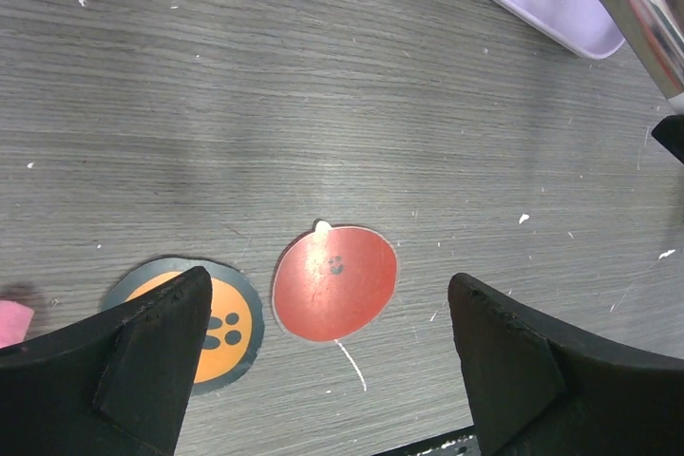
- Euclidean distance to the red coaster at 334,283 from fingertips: 11.3 centimeters.
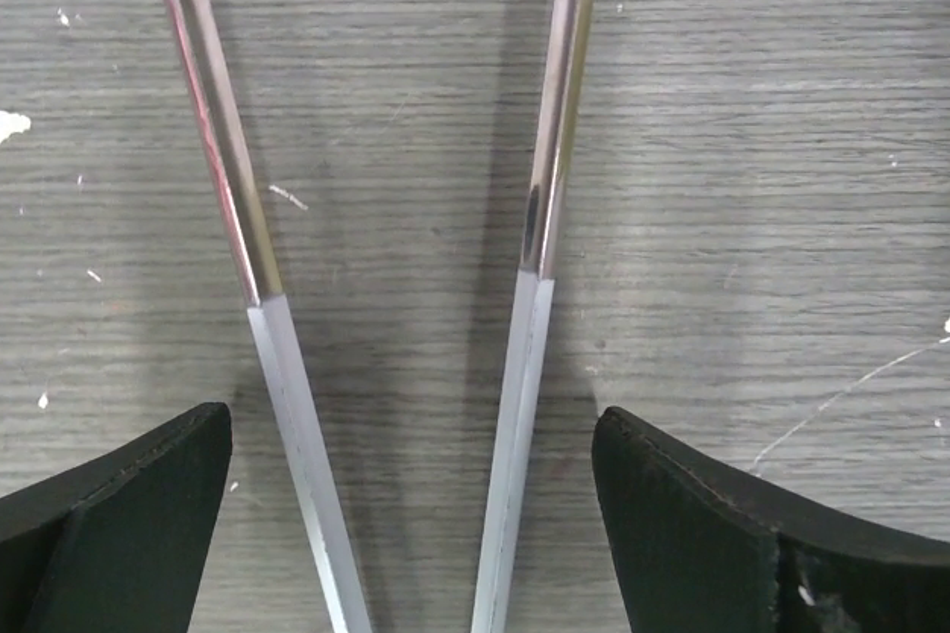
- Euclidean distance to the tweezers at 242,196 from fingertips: 6.3 centimeters.
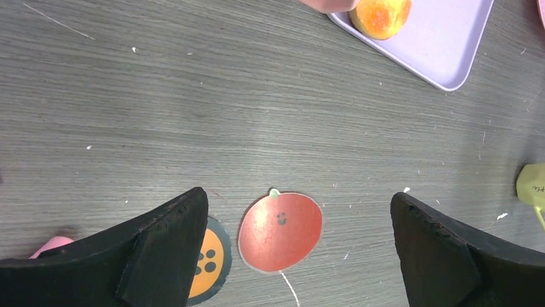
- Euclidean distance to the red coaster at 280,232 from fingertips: 16.0 centimeters.
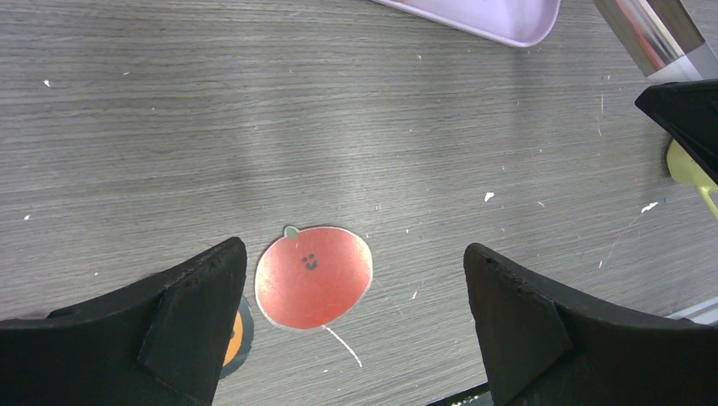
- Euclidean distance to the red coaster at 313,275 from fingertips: 12.7 centimeters.
